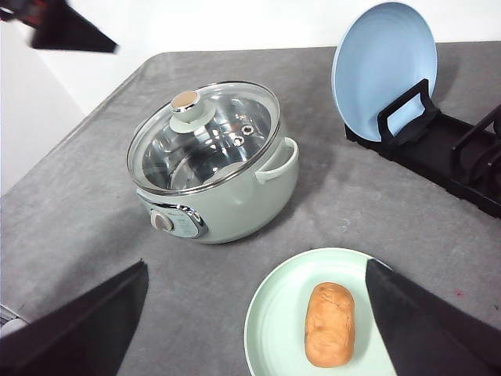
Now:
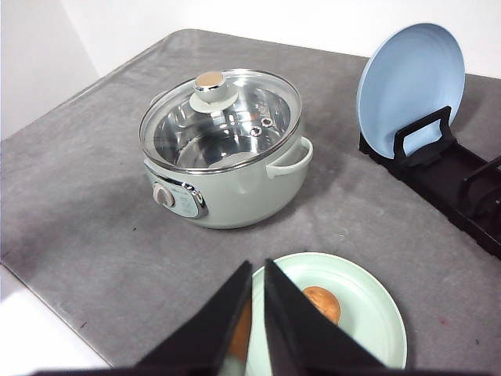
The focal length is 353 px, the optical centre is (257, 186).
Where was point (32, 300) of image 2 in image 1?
hidden
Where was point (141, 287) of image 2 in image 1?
[156, 315]
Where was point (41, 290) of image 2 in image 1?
hidden
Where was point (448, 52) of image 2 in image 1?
[413, 25]
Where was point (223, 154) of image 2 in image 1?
[214, 169]
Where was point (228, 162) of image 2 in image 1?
[219, 176]
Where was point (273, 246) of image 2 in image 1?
[279, 250]
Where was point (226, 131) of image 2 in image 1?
[213, 146]
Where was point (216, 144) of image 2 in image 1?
[206, 160]
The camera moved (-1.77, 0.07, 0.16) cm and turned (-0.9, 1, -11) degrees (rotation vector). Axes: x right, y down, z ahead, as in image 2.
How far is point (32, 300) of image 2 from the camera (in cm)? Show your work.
In image 1: hidden, so can't triangulate
Depth by eye ≈ 50.9 cm
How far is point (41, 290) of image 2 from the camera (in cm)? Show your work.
In image 1: hidden, so can't triangulate
Depth by eye ≈ 51.8 cm
